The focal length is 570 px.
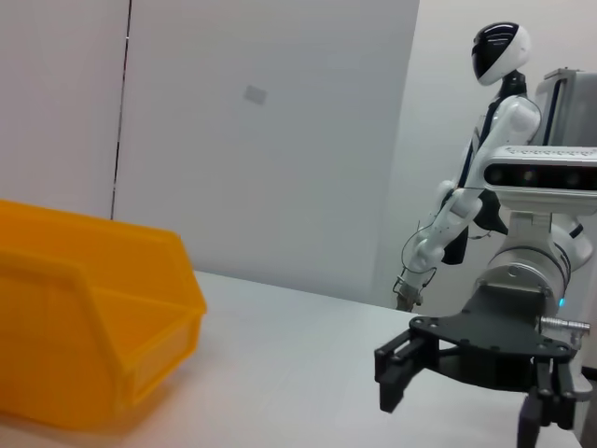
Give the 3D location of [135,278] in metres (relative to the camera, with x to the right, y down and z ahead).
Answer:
(-0.131, 0.043, 0.477)

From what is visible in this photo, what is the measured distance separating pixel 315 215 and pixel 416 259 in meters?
1.43

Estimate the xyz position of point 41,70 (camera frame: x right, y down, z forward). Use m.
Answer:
(-0.272, -0.170, 0.624)

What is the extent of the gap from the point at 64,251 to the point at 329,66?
438mm

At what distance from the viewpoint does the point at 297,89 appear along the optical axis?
2.540ft

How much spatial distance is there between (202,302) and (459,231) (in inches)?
65.99

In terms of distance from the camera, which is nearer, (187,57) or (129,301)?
(129,301)

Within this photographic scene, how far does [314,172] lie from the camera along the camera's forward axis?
31.08 inches

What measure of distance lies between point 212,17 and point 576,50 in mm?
2154

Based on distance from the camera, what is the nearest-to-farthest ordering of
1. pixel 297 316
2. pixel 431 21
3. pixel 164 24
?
1. pixel 297 316
2. pixel 164 24
3. pixel 431 21

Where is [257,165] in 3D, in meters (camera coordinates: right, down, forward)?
(-0.048, -0.086, 0.798)

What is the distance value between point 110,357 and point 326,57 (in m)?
0.54

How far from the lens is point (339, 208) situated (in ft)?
2.60

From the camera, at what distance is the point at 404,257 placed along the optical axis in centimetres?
229.4

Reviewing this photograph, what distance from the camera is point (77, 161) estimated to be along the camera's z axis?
72.6 centimetres

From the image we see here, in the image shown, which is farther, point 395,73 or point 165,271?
point 395,73

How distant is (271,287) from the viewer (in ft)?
2.56

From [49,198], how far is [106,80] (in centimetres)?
18.1

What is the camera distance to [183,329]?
1.429 ft

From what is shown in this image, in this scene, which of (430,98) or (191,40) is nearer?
(191,40)

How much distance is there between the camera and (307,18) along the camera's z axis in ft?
2.48

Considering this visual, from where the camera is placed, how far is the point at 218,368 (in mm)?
506

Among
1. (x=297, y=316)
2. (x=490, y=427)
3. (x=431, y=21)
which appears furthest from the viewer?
(x=431, y=21)
